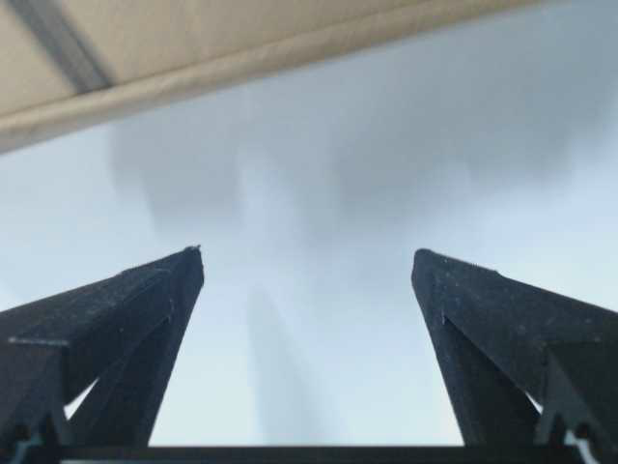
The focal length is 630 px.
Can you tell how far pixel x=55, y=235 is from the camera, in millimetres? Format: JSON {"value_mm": 258}
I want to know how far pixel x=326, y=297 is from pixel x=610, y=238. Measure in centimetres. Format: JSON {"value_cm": 13.2}
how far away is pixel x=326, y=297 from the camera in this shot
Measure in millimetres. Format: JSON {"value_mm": 279}
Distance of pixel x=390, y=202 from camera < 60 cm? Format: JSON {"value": true}
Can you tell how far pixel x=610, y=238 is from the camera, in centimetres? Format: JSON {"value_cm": 28.4}
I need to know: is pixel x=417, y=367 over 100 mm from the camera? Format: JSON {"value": true}
